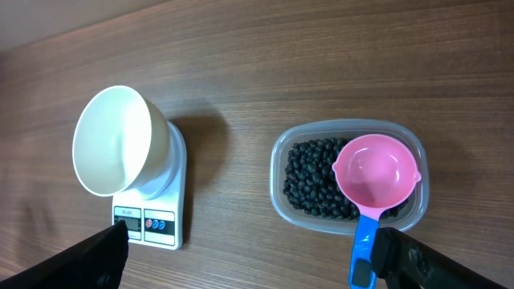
Query: A hand reaching in from which edge of the photo is more likely to knock the bowl @ (116, 140), left or right? Format: JSON
Result: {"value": "left"}
Query: Which vertical edge of the picture, right or left, is furthest from the bowl @ (116, 140)? Format: JSON
Result: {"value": "right"}
Query: Does a leftward nudge carry the scoop @ (376, 173) away from the centre or toward the centre of the image? Format: JSON
Result: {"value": "toward the centre"}
